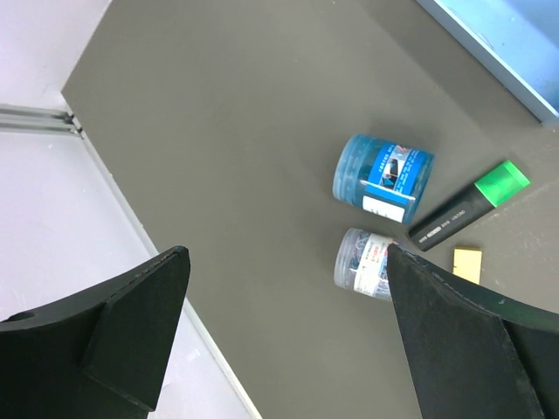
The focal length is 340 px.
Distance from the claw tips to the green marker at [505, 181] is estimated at 23cm.
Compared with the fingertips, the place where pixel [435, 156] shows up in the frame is higher.
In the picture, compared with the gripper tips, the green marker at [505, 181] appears higher.
